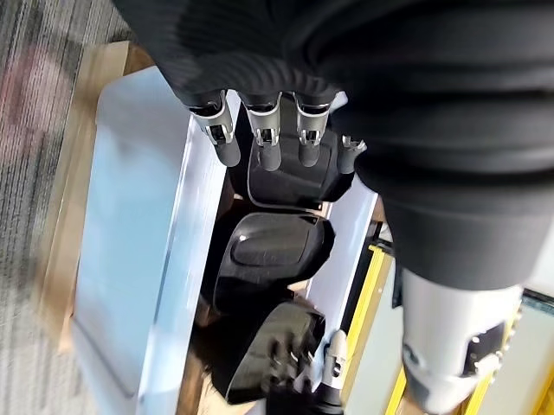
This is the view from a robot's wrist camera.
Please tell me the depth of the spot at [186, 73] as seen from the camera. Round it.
9 centimeters.
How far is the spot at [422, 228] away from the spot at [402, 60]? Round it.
3 centimeters.
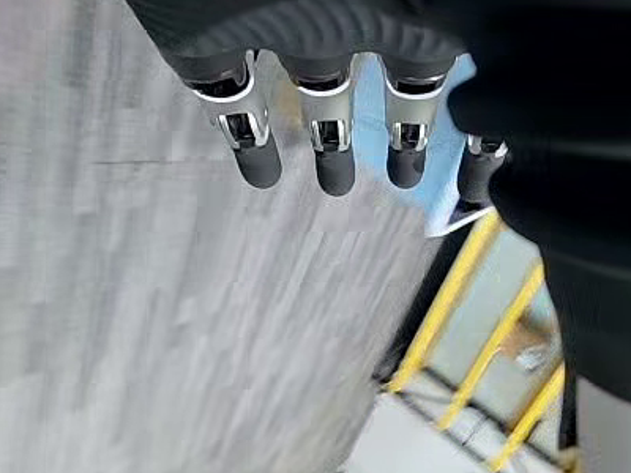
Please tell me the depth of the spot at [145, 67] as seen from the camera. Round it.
72 centimeters.
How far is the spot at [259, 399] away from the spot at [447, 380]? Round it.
145 centimeters.
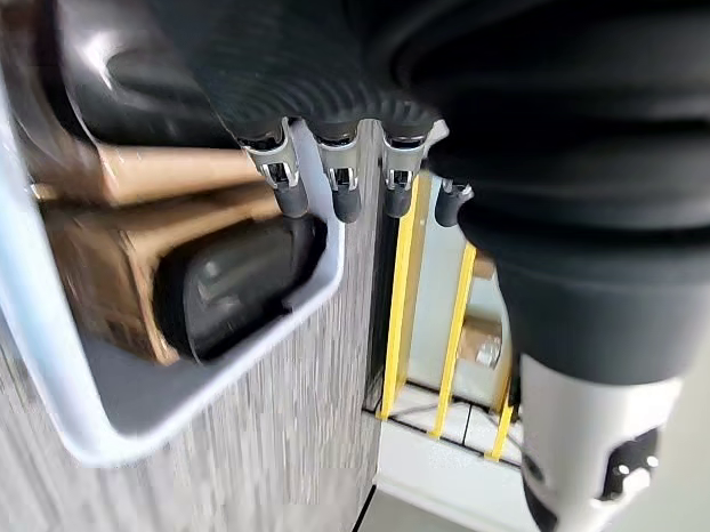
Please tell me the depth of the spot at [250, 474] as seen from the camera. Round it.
109 centimeters.
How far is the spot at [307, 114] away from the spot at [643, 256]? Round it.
8 centimeters.
